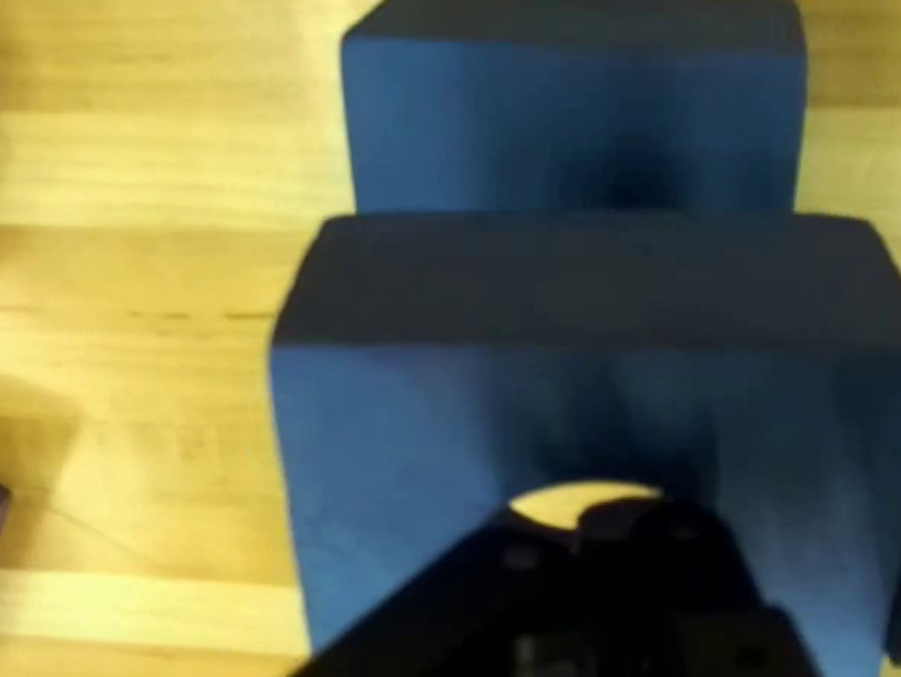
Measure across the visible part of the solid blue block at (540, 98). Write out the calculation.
Real size ≈ 7.4 cm
Edges: (344, 99), (805, 97)
Apparent size = √((805 − 344)² + (99 − 97)²) = 461 px
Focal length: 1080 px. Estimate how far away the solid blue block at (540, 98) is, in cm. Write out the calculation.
Depth = focal length × real size ÷ apparent size = 1080 × 7.4 ÷ 461 = 17.3 cm
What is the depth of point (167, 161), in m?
0.226
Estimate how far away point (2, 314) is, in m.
0.253
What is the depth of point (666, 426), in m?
0.128
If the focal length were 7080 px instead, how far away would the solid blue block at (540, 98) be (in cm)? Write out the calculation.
Depth = focal length × real size ÷ apparent size = 7080 × 7.4 ÷ 461 = 113.6 cm
